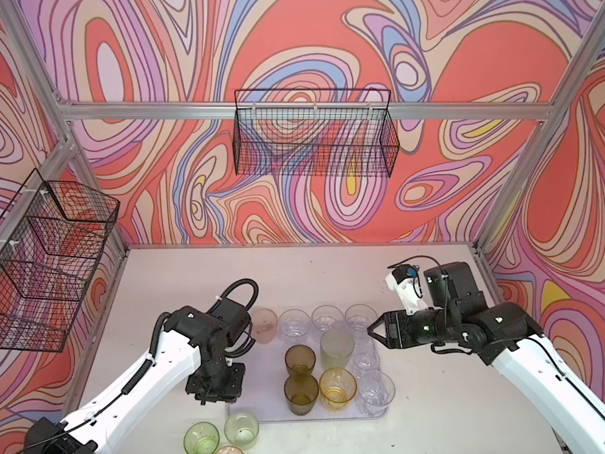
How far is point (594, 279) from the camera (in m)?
0.805
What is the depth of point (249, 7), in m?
0.780
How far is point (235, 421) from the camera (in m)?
0.797
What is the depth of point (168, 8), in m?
0.779
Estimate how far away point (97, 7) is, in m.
0.765
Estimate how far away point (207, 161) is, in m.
1.041
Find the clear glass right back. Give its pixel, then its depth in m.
(357, 317), 0.986 m
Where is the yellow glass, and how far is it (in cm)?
(338, 387), 90.6 cm
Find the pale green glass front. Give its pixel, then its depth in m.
(338, 345), 0.875 m
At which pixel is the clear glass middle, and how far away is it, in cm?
(294, 324), 99.3 cm
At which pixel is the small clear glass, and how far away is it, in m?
(366, 361), 0.931 m
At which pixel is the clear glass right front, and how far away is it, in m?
(376, 391), 0.922 m
